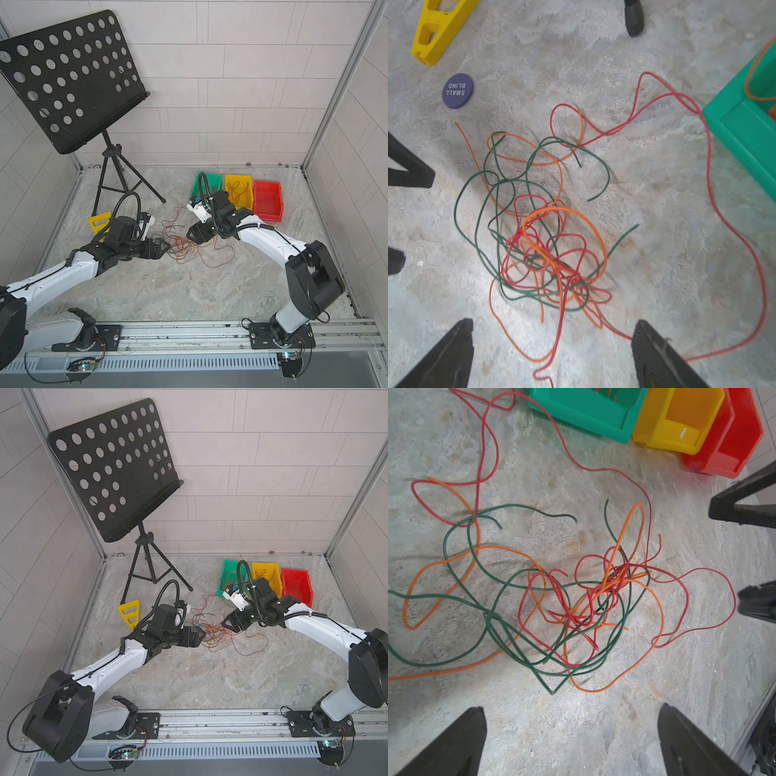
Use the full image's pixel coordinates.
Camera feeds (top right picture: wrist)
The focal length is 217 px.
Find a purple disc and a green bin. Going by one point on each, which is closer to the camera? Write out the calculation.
Purple disc: at (457, 90), depth ≈ 30.5 cm
Green bin: at (774, 161), depth ≈ 15.4 cm
Compare the depths: 15.4 < 30.5
Closer to the camera: green bin
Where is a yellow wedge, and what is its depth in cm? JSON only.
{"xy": [437, 30], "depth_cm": 33.6}
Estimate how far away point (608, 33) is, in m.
0.256
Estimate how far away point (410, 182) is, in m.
0.197
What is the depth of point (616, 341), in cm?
19.7
